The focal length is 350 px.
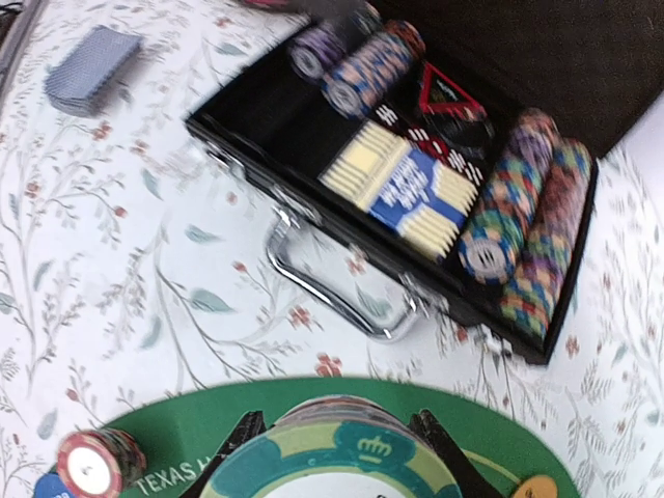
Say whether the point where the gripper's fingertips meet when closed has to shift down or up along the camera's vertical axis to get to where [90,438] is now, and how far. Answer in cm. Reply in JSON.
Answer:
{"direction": "down", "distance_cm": 4.7}

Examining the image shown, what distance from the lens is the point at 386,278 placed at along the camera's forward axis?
23.2cm

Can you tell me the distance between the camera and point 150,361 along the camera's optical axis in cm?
19.3

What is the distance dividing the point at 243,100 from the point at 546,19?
26.1cm

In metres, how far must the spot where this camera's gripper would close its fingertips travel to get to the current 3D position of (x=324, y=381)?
0.115

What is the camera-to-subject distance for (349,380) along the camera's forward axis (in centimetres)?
20.6

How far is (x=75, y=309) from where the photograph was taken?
194 millimetres

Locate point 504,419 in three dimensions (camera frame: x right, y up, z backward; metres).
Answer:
(0.121, -0.122, -0.210)

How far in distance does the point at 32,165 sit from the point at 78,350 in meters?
0.167

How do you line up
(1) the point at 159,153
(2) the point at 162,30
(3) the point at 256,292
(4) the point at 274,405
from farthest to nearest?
(2) the point at 162,30
(1) the point at 159,153
(3) the point at 256,292
(4) the point at 274,405

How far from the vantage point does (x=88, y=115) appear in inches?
9.43

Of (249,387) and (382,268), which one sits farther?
(382,268)

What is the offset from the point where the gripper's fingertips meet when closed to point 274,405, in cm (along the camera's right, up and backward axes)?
(-3.7, -4.2, -10.2)

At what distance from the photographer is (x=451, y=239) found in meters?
0.217

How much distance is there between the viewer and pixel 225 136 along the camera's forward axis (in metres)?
0.212

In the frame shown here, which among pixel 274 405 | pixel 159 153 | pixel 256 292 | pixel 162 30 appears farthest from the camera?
pixel 162 30

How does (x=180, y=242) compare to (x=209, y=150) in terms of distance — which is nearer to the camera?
(x=180, y=242)

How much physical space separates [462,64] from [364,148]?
142 mm

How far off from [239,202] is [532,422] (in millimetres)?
268

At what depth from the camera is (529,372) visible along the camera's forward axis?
0.224 metres

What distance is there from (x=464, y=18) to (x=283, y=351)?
0.309 metres

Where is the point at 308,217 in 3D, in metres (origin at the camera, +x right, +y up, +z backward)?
(-0.015, 0.018, -0.216)

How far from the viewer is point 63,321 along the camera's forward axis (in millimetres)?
190

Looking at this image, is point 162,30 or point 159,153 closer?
point 159,153

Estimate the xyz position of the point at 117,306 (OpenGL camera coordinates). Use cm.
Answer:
(-14.2, -3.9, -20.0)

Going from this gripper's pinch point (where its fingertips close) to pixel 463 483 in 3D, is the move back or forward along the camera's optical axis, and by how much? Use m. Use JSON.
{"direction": "back", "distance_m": 0.036}

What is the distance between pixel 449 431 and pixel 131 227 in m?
0.256
